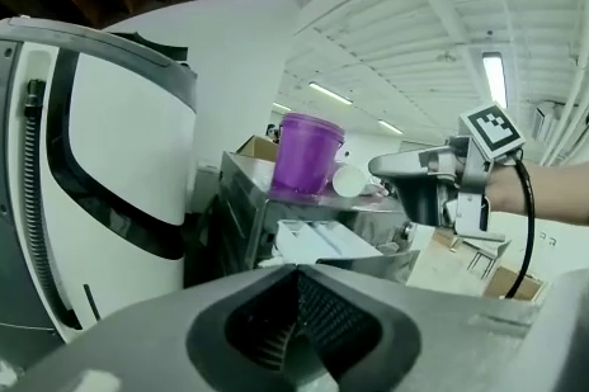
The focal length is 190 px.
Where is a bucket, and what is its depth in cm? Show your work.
Pixel: (306, 155)
Endpoints: (278, 150), (335, 165)
Span in the image = √((335 - 278)² + (165 - 150)²) = 59 px
True span ≈ 14.5 cm
Depth = focal length × true span / span in the image = 190 × 14.5 / 59 = 46.7 cm
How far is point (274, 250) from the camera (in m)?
0.332
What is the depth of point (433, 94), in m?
2.758
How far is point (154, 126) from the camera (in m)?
0.316
